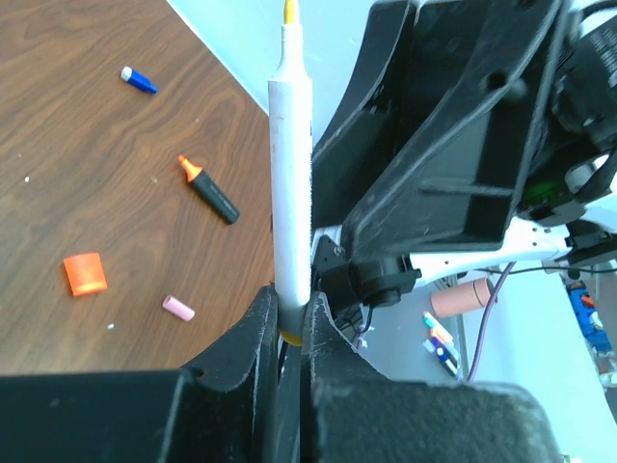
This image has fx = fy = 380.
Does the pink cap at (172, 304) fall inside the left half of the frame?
yes
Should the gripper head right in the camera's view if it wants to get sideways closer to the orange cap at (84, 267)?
no
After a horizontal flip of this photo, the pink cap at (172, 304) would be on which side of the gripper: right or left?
right
